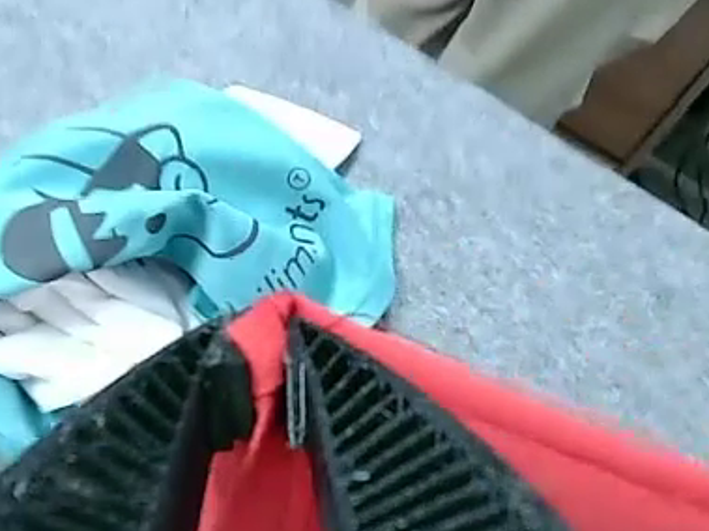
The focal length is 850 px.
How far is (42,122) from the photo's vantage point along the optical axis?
1.447 ft

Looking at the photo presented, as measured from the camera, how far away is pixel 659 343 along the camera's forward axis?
456 millimetres

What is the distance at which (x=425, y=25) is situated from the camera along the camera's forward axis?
2.501 ft

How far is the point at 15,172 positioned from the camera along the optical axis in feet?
1.10

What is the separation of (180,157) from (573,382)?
0.724 feet

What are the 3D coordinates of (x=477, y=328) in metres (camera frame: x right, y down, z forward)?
(0.061, 0.031, 0.435)

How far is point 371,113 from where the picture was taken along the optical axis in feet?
1.62

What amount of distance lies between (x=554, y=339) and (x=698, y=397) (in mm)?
75

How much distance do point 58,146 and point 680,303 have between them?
32.9 centimetres

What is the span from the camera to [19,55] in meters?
0.46

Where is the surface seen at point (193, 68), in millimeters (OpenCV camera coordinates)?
(-93, -115, 482)

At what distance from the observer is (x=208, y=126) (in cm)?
37.3

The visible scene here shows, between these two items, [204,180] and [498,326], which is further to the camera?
[498,326]

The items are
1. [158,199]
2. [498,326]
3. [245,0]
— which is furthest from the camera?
[245,0]

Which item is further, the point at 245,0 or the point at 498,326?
the point at 245,0

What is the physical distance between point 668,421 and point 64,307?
0.950 ft

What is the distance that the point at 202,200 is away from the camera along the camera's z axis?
0.35m

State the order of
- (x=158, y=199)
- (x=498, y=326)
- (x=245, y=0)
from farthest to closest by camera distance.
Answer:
(x=245, y=0), (x=498, y=326), (x=158, y=199)

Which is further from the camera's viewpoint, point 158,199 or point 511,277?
point 511,277

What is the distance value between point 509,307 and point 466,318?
26 mm

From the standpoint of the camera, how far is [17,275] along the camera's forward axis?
31.4 centimetres

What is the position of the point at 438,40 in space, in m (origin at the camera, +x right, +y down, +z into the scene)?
(0.078, -0.209, 0.779)

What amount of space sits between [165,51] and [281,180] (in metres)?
0.15
